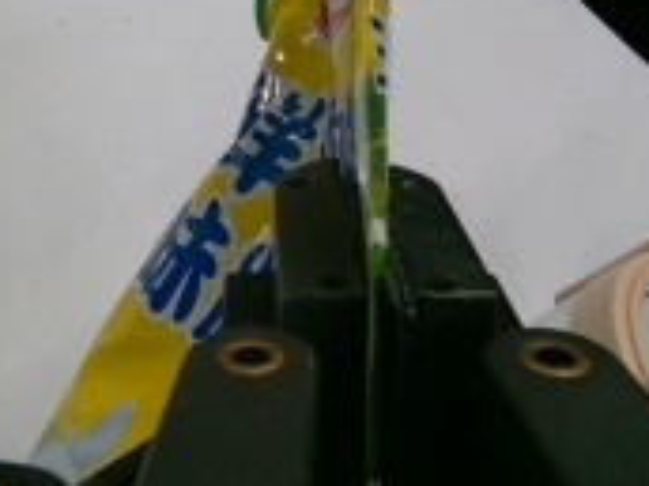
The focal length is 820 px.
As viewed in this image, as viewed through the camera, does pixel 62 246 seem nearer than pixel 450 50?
Yes

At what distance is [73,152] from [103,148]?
1.1 cm

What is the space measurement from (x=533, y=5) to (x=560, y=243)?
0.18m

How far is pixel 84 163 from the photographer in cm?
27.0

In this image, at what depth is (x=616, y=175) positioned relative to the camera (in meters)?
0.44

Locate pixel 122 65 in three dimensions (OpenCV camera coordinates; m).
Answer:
(-0.076, -0.067, 0.301)

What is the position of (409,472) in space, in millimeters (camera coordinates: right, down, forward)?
(9, 24, 86)

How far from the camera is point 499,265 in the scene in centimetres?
35.3

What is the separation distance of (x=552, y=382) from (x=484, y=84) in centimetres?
36.5

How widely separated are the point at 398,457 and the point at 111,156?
0.701ft

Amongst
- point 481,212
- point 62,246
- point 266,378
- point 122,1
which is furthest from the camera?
point 481,212

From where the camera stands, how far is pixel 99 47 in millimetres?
300

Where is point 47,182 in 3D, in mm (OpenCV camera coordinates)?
(-89, -19, 258)

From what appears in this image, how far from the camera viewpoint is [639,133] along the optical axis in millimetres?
472

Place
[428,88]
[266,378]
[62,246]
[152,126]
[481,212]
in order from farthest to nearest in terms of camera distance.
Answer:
[428,88] > [481,212] > [152,126] > [62,246] > [266,378]

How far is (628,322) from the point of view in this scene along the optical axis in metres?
0.22

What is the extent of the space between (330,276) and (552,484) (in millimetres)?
33

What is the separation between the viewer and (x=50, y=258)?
0.804ft

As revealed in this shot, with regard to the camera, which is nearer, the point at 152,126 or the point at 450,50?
the point at 152,126

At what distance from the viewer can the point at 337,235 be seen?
0.10 metres

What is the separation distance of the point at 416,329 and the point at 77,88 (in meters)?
0.23

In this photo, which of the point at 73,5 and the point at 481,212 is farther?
the point at 481,212

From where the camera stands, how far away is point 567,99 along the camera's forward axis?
1.491ft
